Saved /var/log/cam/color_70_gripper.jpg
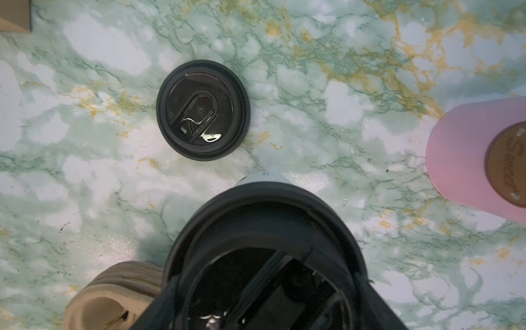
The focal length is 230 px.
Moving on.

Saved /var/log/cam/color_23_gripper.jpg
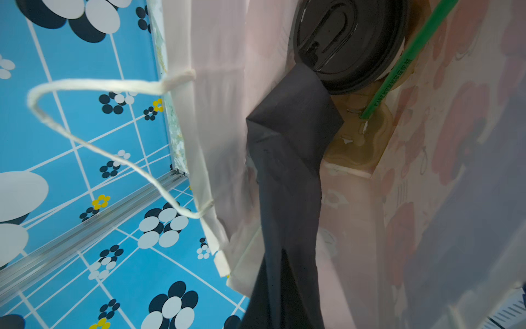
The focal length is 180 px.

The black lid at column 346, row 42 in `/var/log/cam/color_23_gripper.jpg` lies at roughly 5.2 in from the camera.
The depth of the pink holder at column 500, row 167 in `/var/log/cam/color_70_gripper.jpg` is 7.3 in.
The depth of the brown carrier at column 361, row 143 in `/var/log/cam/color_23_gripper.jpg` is 11.4 in.
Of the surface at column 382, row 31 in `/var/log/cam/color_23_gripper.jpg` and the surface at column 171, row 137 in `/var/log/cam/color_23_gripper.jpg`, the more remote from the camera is the surface at column 171, row 137 in `/var/log/cam/color_23_gripper.jpg`.
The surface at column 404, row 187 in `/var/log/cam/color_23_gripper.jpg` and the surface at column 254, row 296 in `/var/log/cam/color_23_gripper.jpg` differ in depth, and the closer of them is the surface at column 254, row 296 in `/var/log/cam/color_23_gripper.jpg`.
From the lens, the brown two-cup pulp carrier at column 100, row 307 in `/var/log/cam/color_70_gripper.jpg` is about 7.3 in away.
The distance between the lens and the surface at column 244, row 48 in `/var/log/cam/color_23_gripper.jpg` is 4.0 in.
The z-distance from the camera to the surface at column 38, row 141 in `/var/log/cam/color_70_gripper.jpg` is 8.7 in.
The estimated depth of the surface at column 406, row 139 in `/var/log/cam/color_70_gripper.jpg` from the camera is 10.2 in.
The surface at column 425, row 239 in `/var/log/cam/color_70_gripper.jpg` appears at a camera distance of 10.7 in.
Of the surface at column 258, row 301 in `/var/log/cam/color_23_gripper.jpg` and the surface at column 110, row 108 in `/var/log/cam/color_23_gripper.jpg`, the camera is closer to the surface at column 258, row 301 in `/var/log/cam/color_23_gripper.jpg`.
